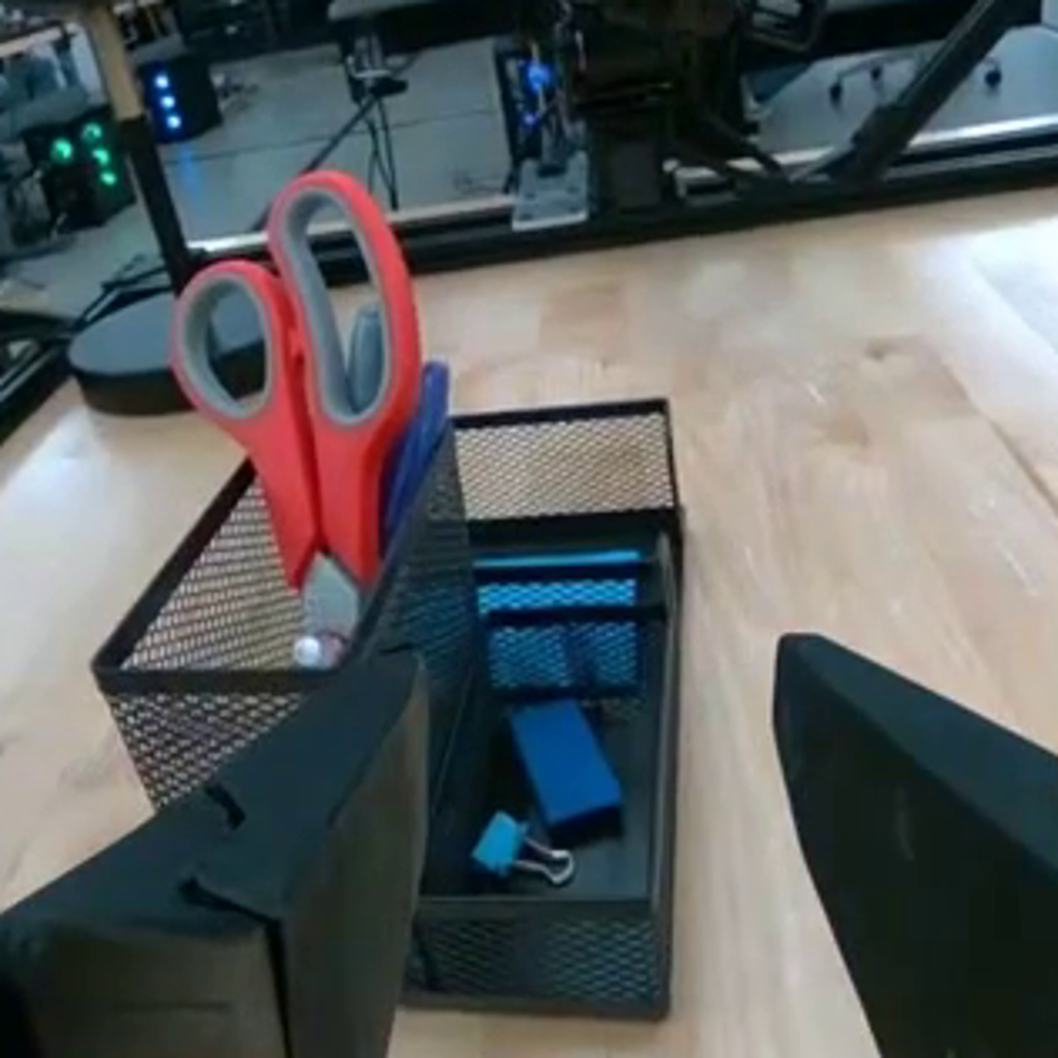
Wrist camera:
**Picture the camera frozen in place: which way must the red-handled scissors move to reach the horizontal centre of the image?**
right

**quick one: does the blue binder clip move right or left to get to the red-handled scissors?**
left

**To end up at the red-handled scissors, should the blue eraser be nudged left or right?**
left

